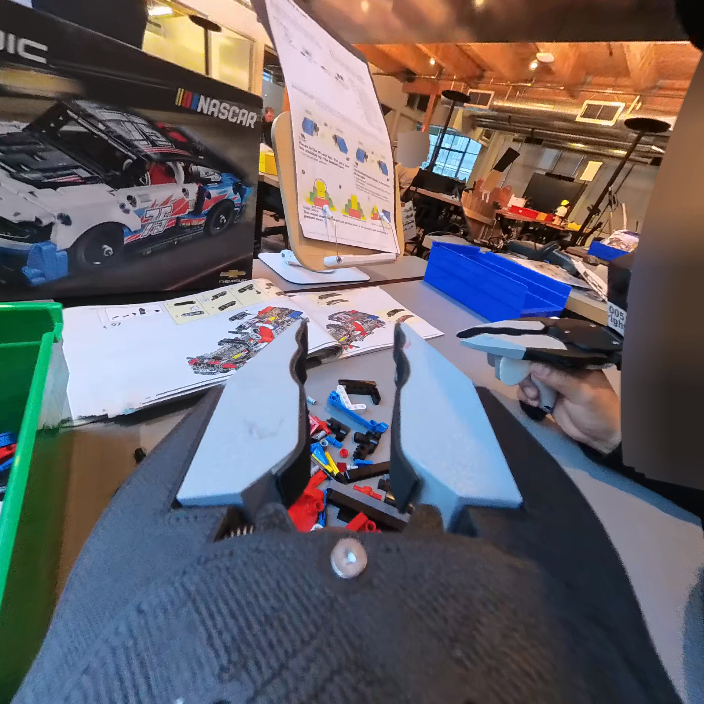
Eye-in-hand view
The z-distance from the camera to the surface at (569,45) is 4.418 m.
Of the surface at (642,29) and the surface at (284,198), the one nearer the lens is the surface at (284,198).
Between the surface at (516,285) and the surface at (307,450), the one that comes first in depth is the surface at (307,450).
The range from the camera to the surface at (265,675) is 0.039 m.
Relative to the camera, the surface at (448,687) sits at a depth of 0.038 m.
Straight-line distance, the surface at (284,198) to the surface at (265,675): 0.504 m.
